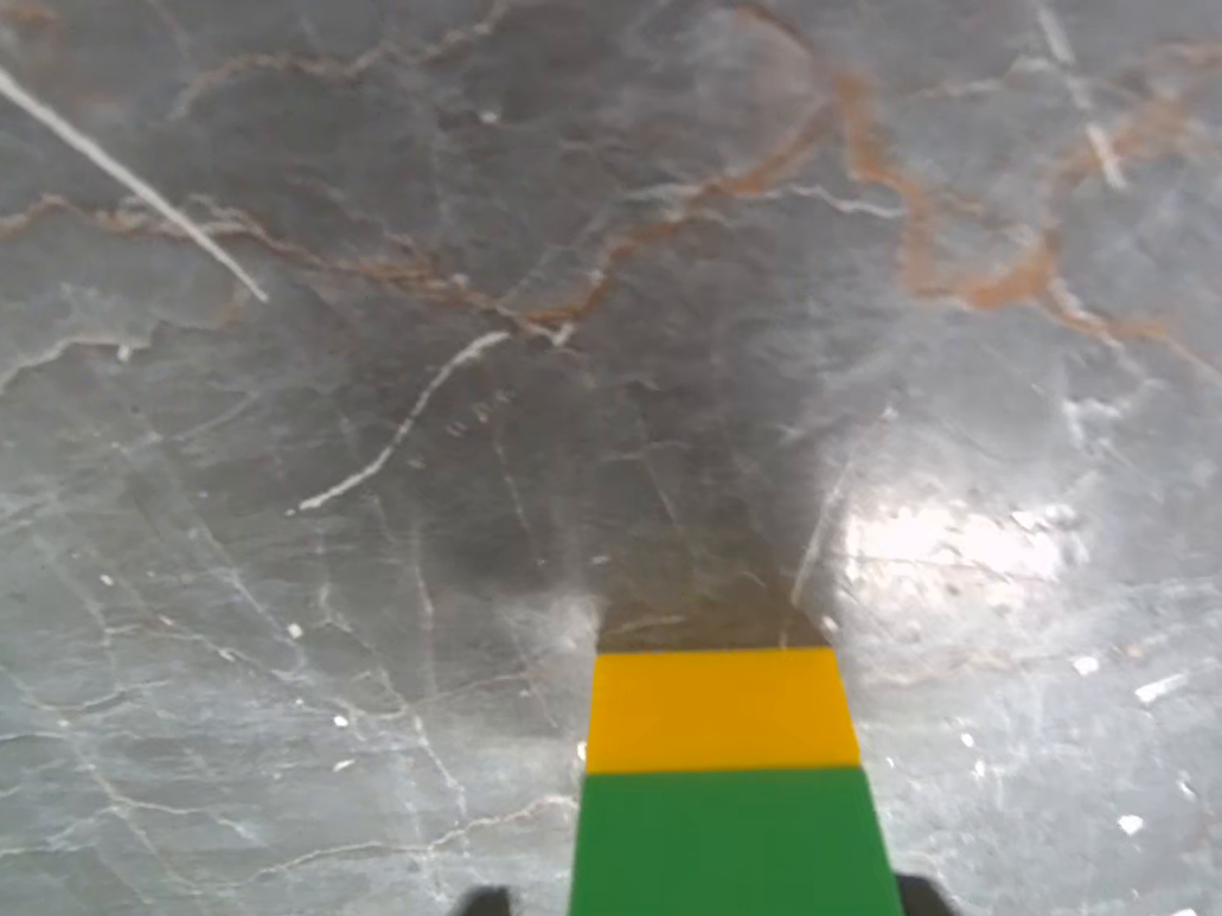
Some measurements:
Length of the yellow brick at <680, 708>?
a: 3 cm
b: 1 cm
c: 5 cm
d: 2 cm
a
